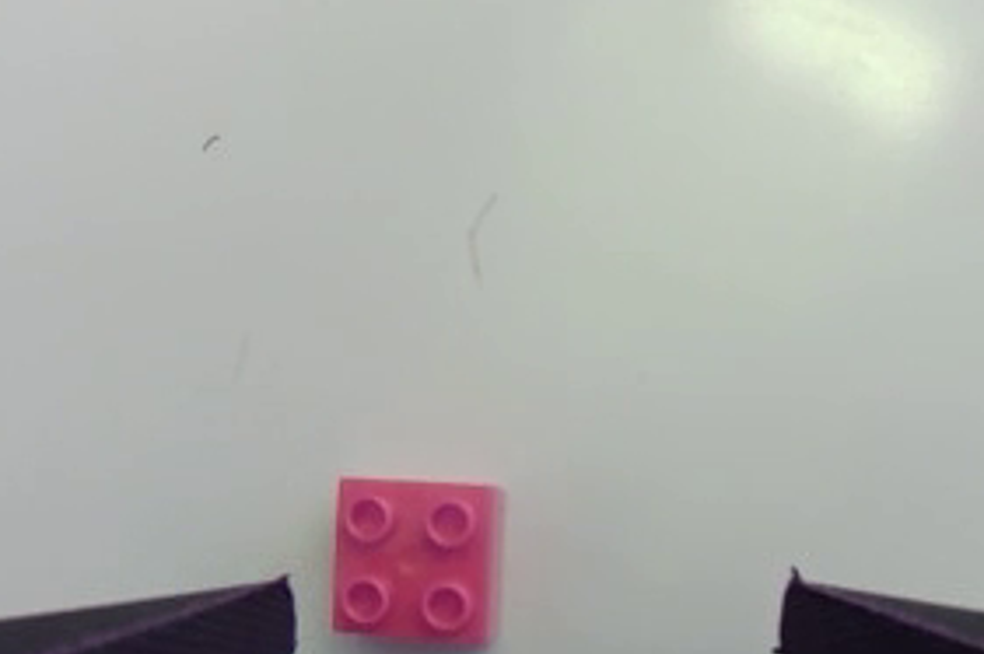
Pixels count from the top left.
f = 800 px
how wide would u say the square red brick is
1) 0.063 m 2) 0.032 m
2)
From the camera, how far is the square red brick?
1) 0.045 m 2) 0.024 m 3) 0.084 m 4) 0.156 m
4)
